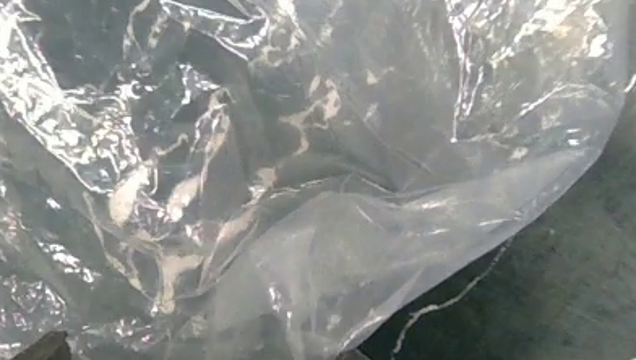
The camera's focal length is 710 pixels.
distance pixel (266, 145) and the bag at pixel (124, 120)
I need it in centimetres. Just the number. 4.5
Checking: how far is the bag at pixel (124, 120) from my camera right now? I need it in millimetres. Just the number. 214
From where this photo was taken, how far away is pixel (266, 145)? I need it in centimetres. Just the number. 21.2
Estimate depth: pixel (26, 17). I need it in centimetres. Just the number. 21.3
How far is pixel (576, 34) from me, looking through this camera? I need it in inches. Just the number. 7.7
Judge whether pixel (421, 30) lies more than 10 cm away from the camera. Yes.
